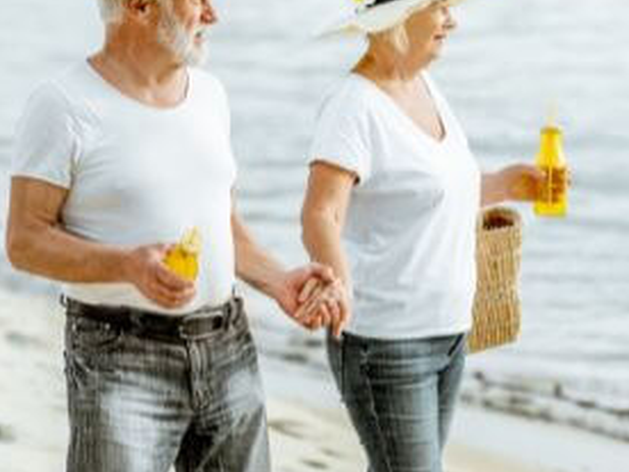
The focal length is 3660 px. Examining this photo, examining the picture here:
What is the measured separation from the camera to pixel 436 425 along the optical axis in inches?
301

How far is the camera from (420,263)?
7.44 m

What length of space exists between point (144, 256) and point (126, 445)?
1.64 ft

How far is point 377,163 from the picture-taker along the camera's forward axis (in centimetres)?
739

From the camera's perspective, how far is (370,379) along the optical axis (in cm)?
754

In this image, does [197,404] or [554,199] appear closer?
[197,404]

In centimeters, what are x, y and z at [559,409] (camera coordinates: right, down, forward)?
(106, 75, 1584)

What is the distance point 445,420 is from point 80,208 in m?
1.52

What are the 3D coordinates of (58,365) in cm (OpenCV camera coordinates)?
(-102, 52, 1464)

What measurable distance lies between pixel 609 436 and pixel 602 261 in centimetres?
645

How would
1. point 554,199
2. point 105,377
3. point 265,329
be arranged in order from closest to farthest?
point 105,377, point 554,199, point 265,329

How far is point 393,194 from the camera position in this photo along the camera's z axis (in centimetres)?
743

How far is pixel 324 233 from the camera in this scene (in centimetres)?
720

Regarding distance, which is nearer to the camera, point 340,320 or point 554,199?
point 340,320

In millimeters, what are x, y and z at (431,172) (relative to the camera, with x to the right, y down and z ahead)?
(238, -130, 7429)

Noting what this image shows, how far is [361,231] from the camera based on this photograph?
752 centimetres

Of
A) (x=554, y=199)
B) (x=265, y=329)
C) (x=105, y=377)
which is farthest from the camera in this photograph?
(x=265, y=329)

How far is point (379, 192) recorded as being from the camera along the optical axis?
7431mm

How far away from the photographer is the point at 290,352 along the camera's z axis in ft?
55.8

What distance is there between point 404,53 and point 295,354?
30.8 feet

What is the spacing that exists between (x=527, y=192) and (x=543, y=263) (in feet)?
42.6

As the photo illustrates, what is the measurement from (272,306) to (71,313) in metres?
12.1

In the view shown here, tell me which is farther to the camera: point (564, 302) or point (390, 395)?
point (564, 302)
